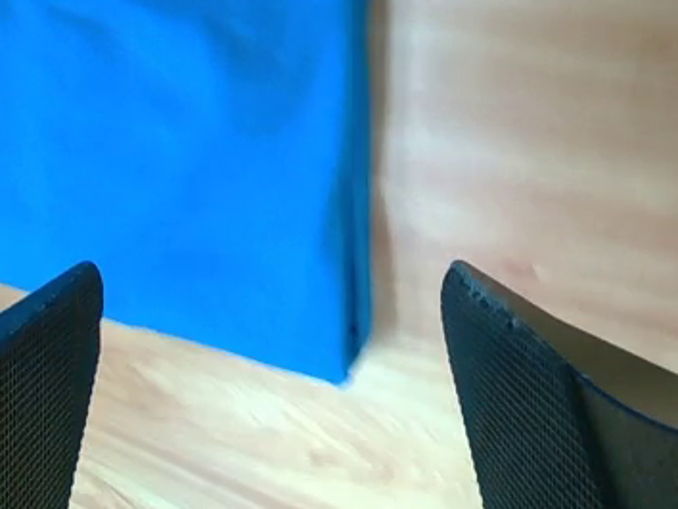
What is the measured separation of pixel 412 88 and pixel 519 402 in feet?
0.391

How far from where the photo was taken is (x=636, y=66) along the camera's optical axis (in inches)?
7.15

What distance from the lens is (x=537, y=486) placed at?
10.5 centimetres

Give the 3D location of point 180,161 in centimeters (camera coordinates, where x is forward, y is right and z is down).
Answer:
(24.3, -5.3, -3.1)

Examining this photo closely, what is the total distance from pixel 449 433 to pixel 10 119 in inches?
7.67

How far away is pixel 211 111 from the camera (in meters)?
0.230

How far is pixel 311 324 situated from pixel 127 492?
0.586 feet

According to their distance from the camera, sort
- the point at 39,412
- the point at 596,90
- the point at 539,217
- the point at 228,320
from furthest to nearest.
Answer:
the point at 228,320
the point at 539,217
the point at 596,90
the point at 39,412

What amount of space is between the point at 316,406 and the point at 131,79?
13.5 centimetres

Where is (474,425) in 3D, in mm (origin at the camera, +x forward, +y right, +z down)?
(135, 23, 30)

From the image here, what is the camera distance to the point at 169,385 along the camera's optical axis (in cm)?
31.2

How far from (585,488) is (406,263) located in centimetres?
14.8

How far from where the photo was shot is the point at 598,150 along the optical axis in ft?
0.639

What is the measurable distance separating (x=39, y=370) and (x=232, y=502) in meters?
0.234

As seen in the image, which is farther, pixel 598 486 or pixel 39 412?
pixel 39 412

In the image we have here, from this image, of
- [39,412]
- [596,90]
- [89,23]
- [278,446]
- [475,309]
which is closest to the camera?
[39,412]

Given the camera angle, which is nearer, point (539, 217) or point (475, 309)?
point (475, 309)

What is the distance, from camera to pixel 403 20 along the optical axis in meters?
0.200

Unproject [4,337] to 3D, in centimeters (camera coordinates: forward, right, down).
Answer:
(10.2, -4.7, 1.2)

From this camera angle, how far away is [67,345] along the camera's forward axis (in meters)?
0.123

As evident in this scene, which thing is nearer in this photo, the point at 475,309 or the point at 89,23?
the point at 475,309

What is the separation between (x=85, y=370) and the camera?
0.443ft

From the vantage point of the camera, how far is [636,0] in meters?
0.175
